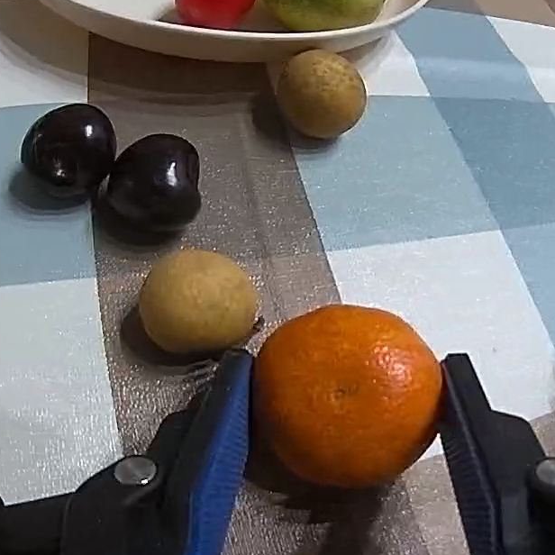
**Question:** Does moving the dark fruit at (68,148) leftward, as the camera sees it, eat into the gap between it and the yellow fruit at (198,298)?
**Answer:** no

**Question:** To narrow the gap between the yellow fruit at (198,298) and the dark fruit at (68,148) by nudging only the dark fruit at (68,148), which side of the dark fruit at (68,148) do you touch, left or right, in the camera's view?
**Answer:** left

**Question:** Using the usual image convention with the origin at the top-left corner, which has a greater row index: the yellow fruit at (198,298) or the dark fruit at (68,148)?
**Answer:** the yellow fruit

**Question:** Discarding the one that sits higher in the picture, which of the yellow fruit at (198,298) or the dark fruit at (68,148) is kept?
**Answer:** the yellow fruit

